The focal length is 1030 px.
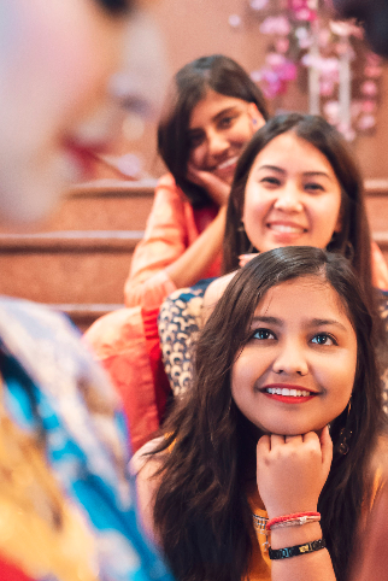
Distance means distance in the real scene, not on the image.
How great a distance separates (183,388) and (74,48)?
1.30 metres

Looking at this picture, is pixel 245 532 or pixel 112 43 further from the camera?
pixel 245 532

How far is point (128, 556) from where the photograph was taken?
2.19 ft

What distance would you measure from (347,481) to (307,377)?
0.22 metres

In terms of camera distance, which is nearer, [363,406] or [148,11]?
[148,11]

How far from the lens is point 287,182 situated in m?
1.80

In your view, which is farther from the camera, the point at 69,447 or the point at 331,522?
the point at 331,522

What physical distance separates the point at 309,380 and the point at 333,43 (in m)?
1.62

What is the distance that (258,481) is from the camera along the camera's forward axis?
1.30 m

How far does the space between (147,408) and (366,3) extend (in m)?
1.48

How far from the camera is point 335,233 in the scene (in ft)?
6.06

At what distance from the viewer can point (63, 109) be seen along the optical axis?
567 millimetres

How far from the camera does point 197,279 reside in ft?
6.92

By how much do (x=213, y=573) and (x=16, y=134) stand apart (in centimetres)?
104

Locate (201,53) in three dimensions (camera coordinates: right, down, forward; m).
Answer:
(0.02, -0.55, 2.46)

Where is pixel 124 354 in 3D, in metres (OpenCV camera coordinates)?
(-0.13, 0.13, 2.00)

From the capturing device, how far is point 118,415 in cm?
81

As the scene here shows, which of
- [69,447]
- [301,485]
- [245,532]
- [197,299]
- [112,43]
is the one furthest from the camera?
[197,299]

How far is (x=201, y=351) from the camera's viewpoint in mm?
1536

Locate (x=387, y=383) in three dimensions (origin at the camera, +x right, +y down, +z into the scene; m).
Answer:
(0.32, 0.16, 1.69)

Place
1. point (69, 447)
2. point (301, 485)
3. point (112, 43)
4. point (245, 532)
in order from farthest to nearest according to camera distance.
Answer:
point (245, 532)
point (301, 485)
point (69, 447)
point (112, 43)

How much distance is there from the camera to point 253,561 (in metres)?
1.49

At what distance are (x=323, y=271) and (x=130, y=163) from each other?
82 centimetres
